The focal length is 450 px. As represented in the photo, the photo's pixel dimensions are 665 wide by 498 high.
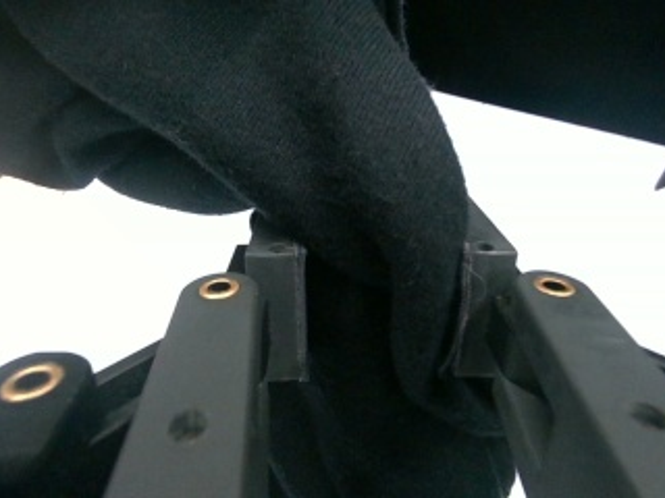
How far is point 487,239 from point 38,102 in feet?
0.338

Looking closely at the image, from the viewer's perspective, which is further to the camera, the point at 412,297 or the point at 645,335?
the point at 645,335

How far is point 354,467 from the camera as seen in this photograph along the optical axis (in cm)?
10.5

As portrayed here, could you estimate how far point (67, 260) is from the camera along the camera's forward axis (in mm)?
313

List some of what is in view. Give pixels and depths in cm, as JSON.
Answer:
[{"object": "cloth", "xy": [314, 156], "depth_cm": 8.8}]

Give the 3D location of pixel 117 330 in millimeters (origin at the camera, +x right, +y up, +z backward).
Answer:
(-130, -50, -274)

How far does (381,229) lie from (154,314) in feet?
0.762

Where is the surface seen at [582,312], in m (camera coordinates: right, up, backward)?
(0.040, -0.010, -0.071)

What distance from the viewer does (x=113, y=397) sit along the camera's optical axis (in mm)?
67

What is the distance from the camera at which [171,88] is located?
3.31 inches

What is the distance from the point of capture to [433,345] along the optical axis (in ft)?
0.300

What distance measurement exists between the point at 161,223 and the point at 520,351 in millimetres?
304

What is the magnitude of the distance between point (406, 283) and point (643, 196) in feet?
1.099

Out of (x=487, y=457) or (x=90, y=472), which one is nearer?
(x=90, y=472)

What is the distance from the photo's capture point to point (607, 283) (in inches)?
11.16

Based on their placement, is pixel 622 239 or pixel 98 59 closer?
pixel 98 59

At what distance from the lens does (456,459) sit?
0.104 meters

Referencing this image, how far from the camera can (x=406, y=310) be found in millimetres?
89
